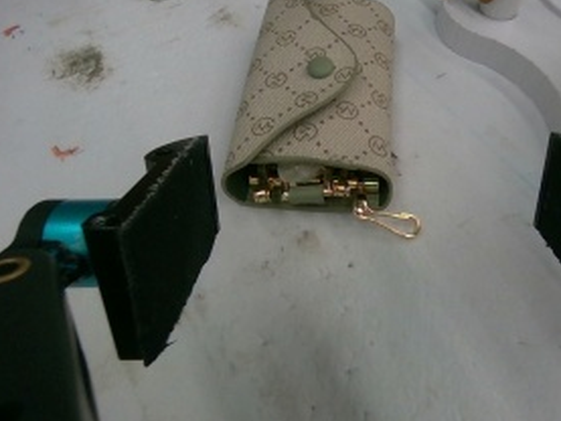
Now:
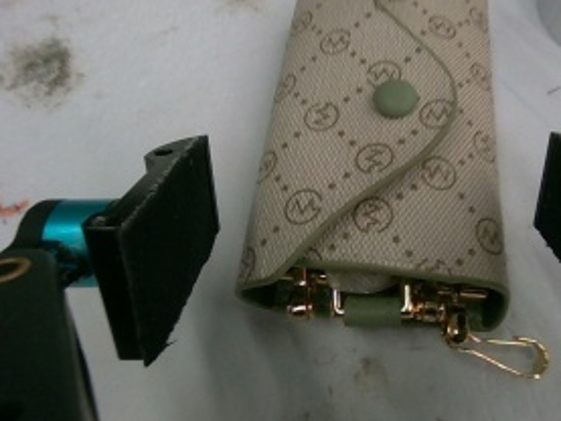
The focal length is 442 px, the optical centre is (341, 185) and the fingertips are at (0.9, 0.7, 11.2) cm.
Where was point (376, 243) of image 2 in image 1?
[306, 146]
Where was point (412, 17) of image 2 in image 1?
[337, 24]
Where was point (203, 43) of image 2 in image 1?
[198, 48]
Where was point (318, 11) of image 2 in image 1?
[276, 21]
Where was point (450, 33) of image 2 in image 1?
[362, 34]
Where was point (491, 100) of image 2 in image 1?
[389, 75]
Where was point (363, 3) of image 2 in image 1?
[304, 14]
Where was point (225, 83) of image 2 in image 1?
[214, 73]
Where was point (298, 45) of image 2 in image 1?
[263, 42]
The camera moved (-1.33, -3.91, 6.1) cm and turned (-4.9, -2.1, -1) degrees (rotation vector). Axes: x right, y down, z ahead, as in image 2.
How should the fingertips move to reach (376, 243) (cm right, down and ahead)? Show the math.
Match in image 1: (306, 146)
Lens distortion: small
With the camera's turn undone = (306, 146) rotated by (4.9, 2.1, 1) degrees = (323, 107)
Disparity in y = 107 - 243 = -136 px
Pixels from centre = 107 - 185 = -78 px
Depth = (focal length * move down - pixels from centre * move ahead) / disparity = (442 * (-3.91) - (-78) * 6.1) / (-136) = (-1728.22 - (-475.8)) / (-136) = -1252.42 / (-136) = 9.2 cm
Right of the camera = (x - centre x) * depth / focal length = (376 - 341) * 9.2 / 442 = 0.7 cm
Down from the camera = (y - centre y) * depth / focal length = (243 - 185) * 9.2 / 442 = 1.2 cm
Offset = (right, down, depth) - fingertips = (0.7, 1.2, 9.2) - (0.9, 0.7, 11.2) = (-0.2, 0.5, -2.0) cm
If I closed now, would that point be between the fingertips? yes
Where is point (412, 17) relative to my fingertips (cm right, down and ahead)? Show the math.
Match in image 1: (337, 24)
Lens distortion: small
With the camera's turn undone = (337, 24) rotated by (4.9, 2.1, 1) degrees = (357, -20)
Disparity in x = 357 - 412 = -55 px
Pixels from centre = 357 - 341 = 16 px
Depth = (focal length * move right - pixels from centre * move ahead) / disparity = (442 * (-1.33) - 16 * 6.1) / (-55) = (-587.86 - 97.6) / (-55) = -685.46 / (-55) = 12.5 cm
Right of the camera = (x - centre x) * depth / focal length = (412 - 341) * 12.5 / 442 = 2.0 cm
Down from the camera = (y - centre y) * depth / focal length = (17 - 185) * 12.5 / 442 = -4.8 cm
Offset = (right, down, depth) - fingertips = (2.0, -4.8, 12.5) - (0.9, 0.7, 11.2) = (1.1, -5.5, 1.3) cm
If I closed now, would that point be between the fingertips? no
